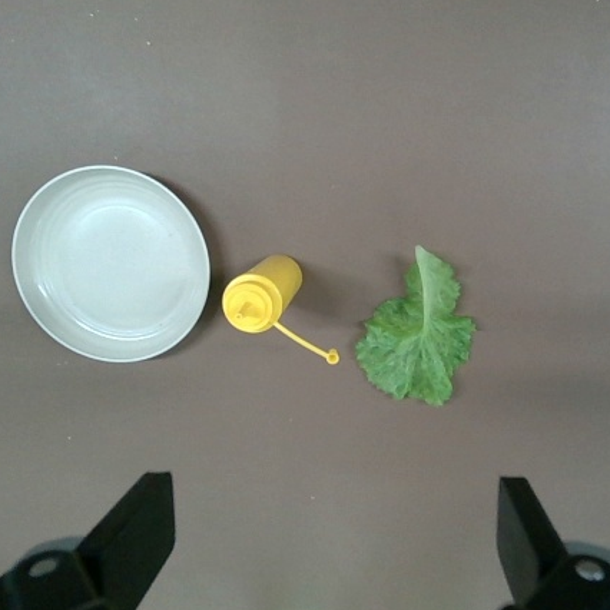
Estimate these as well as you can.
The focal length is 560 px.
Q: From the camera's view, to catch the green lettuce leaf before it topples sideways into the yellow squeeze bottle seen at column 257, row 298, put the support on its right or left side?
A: left
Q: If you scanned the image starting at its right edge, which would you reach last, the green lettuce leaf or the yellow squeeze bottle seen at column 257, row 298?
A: the yellow squeeze bottle
